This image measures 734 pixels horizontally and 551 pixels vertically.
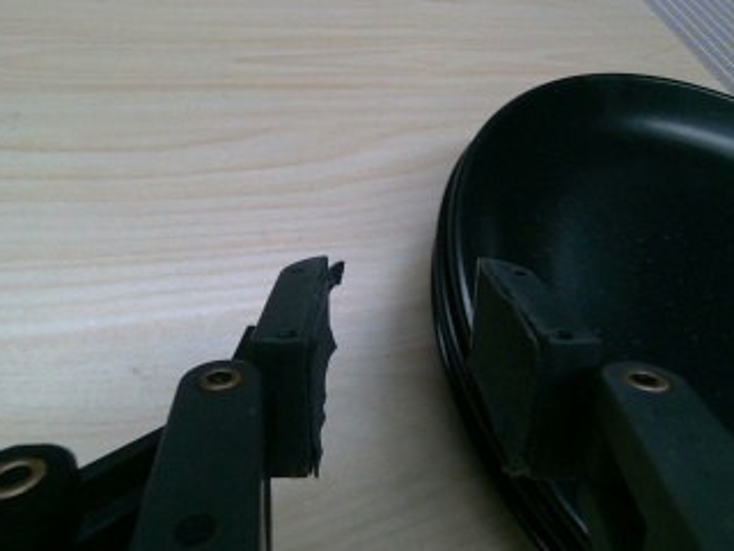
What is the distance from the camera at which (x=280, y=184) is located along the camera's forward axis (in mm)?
201

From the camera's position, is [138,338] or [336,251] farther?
[336,251]

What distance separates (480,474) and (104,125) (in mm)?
193

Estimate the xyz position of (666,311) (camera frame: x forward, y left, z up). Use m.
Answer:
(0.182, -0.110, -0.013)

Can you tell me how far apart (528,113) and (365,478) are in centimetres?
14.5

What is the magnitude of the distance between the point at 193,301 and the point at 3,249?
65 mm

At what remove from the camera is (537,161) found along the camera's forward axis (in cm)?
19.4

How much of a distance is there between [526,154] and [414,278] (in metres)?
0.07

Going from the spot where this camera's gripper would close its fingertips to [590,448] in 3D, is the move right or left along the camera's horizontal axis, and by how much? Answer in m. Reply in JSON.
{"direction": "right", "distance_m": 0.023}

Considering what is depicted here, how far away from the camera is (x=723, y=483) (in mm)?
52

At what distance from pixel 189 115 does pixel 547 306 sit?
18.2 centimetres

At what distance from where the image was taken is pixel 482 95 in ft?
0.87

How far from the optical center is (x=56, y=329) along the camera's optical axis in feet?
0.49

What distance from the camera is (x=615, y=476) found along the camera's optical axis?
66 millimetres

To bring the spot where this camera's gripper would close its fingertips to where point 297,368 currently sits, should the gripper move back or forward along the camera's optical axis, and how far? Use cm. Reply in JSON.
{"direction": "back", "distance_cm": 3.8}

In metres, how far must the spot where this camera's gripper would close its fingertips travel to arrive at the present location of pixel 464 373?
0.02

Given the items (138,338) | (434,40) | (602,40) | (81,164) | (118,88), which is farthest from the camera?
(602,40)

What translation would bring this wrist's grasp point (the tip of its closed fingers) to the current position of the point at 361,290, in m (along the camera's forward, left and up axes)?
(0.069, 0.011, 0.001)

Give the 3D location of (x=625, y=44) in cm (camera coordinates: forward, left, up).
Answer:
(33.5, -17.4, 15.6)

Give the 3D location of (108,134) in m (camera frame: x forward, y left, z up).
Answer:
(0.197, 0.104, 0.057)

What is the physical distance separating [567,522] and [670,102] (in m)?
0.19

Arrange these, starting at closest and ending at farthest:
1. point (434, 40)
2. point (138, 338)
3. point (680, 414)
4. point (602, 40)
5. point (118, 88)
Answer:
point (680, 414) < point (138, 338) < point (118, 88) < point (434, 40) < point (602, 40)

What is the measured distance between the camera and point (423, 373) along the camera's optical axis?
169mm

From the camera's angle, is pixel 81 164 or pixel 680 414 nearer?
pixel 680 414

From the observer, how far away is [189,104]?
0.21 meters

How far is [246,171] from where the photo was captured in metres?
0.20

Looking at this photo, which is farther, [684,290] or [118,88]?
[118,88]
